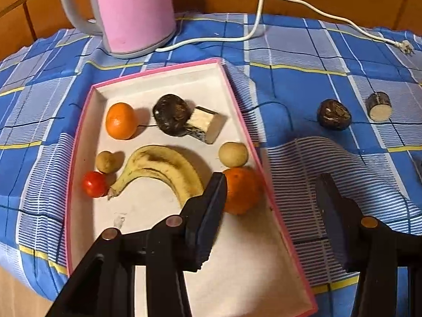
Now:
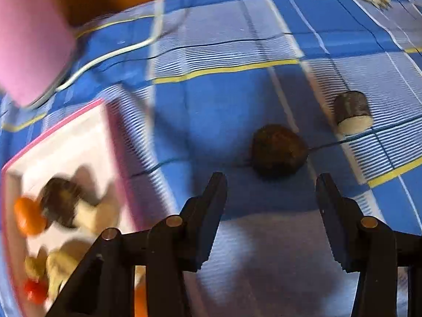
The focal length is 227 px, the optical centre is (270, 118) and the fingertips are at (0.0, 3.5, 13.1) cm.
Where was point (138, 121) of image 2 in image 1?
[242, 80]
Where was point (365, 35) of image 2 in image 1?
[392, 68]
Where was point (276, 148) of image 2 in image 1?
[334, 111]
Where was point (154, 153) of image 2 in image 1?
[255, 99]
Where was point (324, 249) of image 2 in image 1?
[362, 169]
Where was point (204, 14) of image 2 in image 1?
[281, 32]
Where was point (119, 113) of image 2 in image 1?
[228, 73]
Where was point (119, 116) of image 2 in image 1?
[228, 74]
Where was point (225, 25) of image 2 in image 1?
[297, 43]
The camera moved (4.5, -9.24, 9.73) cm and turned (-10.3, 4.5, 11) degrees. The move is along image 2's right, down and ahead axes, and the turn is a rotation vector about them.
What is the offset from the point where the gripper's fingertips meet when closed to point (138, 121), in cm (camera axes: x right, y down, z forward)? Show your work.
Same point in image 1: (242, 80)
Lens distortion: noticeable, but triangulation still works here
Without the rotation = (242, 80) rotated by (10.3, -4.5, -11) degrees = (211, 44)
Shift in y = 44 − 121 = -77 px
Pixels from centre = 44 − 118 = -74 px
Depth = (focal length × move down − pixels from centre × move ahead) ÷ shift = (227 × (-9.24) − (-74) × 9.73) ÷ (-77) = (-2097.48 − (-720.02)) ÷ (-77) = -1377.46 ÷ (-77) = 17.9 cm
Right of the camera ≈ -11.9 cm
Down from the camera ≈ 0.3 cm
Offset = (right, down, depth) − fingertips = (-11.9, 0.3, 17.9) − (0.0, 3.5, 13.1) = (-11.9, -3.2, 4.8) cm
Would the fingertips close on that exact spot? no
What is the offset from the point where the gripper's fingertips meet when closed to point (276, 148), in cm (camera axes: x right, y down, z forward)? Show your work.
Same point in image 1: (334, 111)
Lens distortion: small
Without the rotation = (334, 111) rotated by (10.3, -4.5, -11) degrees = (310, 60)
Shift in y = 60 − 148 = -88 px
Pixels from centre = 60 − 118 = -58 px
Depth = (focal length × move down − pixels from centre × move ahead) ÷ shift = (227 × (-9.24) − (-58) × 9.73) ÷ (-88) = (-2097.48 − (-564.34)) ÷ (-88) = -1533.14 ÷ (-88) = 17.4 cm
Right of the camera = (x − centre x) × depth ÷ focal length = (276 − 270) × 17.4 ÷ 227 = 0.5 cm
Down from the camera = (y − centre y) × depth ÷ focal length = (148 − 118) × 17.4 ÷ 227 = 2.3 cm
Offset = (right, down, depth) − fingertips = (0.5, 2.3, 17.4) − (0.0, 3.5, 13.1) = (0.5, -1.2, 4.3) cm
Would the fingertips close on that exact spot? no
